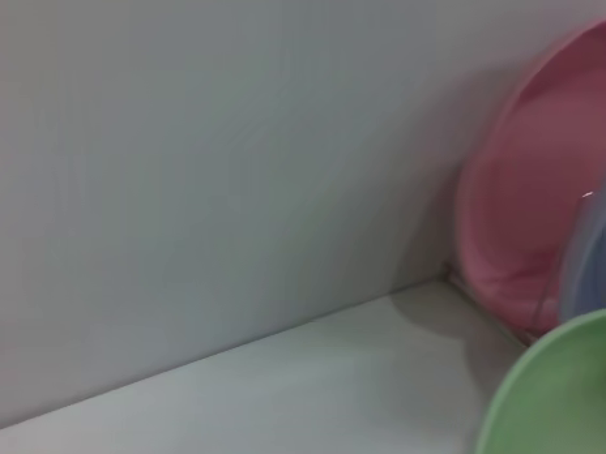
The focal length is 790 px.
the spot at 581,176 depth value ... 18.4 in
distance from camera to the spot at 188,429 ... 16.9 in
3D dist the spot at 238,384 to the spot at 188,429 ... 1.7 in
